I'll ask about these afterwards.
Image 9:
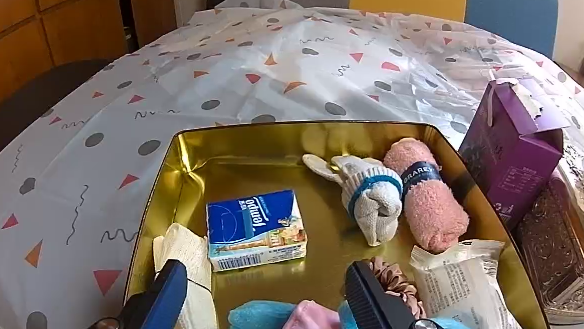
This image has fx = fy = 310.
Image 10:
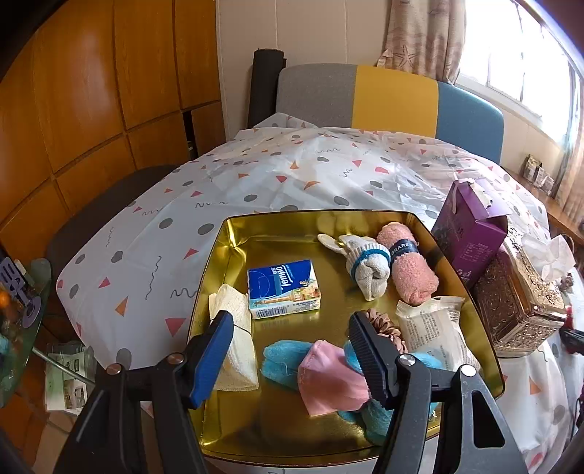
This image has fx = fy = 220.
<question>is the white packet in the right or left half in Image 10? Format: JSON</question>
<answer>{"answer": "right"}</answer>
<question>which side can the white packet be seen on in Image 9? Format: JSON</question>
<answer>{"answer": "right"}</answer>
